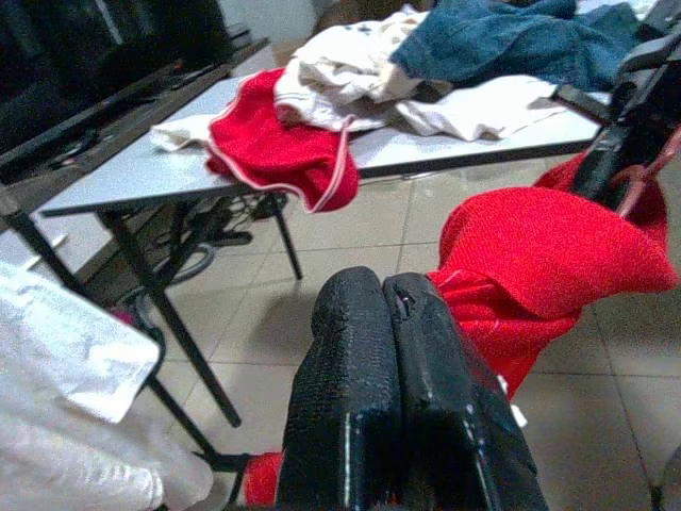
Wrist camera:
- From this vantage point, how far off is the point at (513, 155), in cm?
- The depth is 48 centimetres.
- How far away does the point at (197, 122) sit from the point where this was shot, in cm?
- Close to 74 centimetres.
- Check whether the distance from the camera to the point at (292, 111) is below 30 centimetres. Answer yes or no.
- no
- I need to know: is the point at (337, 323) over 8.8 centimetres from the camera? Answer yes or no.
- no
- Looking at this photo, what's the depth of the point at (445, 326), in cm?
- 7 centimetres from the camera.
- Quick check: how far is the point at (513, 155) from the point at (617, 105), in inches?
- It comes to 8 inches.
